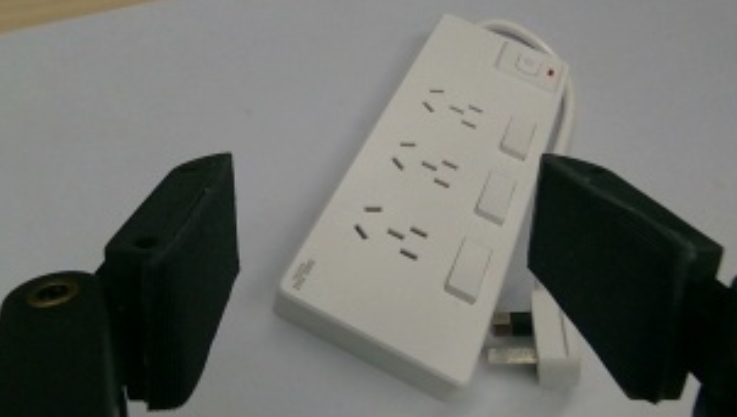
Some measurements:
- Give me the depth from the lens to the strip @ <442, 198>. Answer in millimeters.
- 253 millimeters
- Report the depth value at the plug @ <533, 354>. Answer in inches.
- 9.2 inches
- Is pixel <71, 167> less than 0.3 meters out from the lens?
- yes
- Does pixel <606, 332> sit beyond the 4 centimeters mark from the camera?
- yes
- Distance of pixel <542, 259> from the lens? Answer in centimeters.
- 10.6 centimeters
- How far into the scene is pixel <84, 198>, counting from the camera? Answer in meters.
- 0.249 meters
